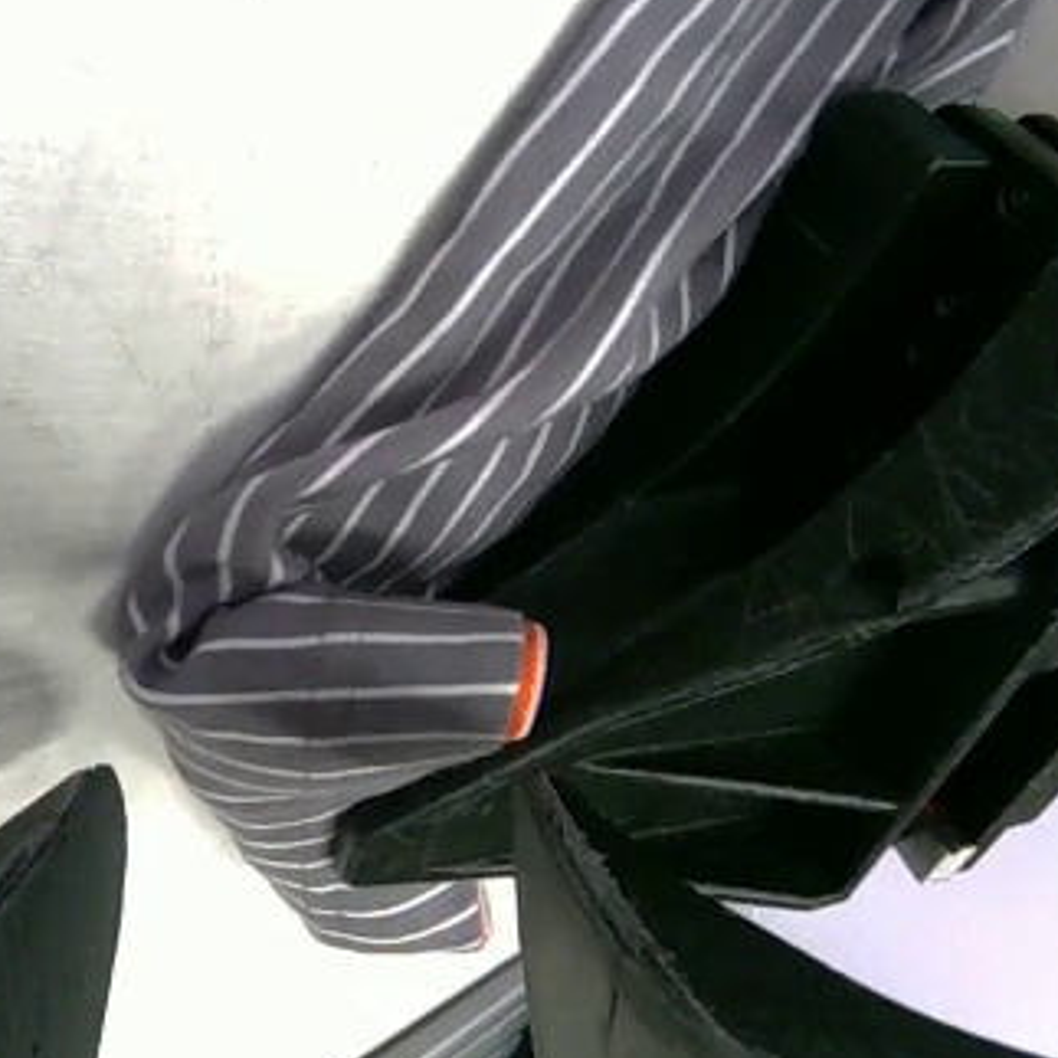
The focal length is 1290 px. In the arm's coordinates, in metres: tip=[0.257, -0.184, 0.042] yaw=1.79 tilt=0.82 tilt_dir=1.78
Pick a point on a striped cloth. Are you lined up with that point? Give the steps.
Striped cloth: at (302, 673)
Where the gripper would land if it went straight down: (232, 718)
Offset right in the picture ≈ 0.008 m
Offset up in the picture ≈ 0.007 m
Picture right, in the arm's axes = (cos(yaw), sin(yaw)) = (cos(1.79), sin(1.79)) = (-0.217, 0.976)
Picture up, in the arm's axes = (-sin(yaw), cos(yaw)) = (-0.976, -0.217)
Move = offset right · picture right + offset up · picture up = 0.008 · (-0.217, 0.976) + 0.007 · (-0.976, -0.217) = (-0.009, 0.006) m
New position = tip + move = (0.257, -0.184) + (-0.009, 0.006) = (0.248, -0.178) m
Distance to move = √((-0.009)² + 0.006²) = 0.011 m
Lined up (within 0.02 m)? 0.011 < 0.02, so yes
